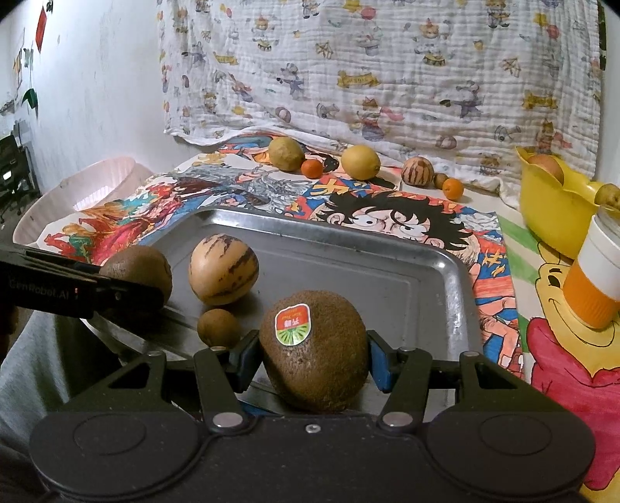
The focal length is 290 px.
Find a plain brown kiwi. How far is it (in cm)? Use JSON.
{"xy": [138, 269], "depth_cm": 18.2}
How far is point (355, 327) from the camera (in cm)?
12.4
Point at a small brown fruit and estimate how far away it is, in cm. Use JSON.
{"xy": [218, 327], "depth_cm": 17.2}
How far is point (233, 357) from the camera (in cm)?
10.3
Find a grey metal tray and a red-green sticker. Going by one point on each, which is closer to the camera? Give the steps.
Grey metal tray: pixel (426, 271), depth ≈ 26.2 cm
Red-green sticker: pixel (293, 325), depth ≈ 12.1 cm
Compare the depths: 12.1 < 26.2
Answer: red-green sticker
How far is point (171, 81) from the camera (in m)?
0.589
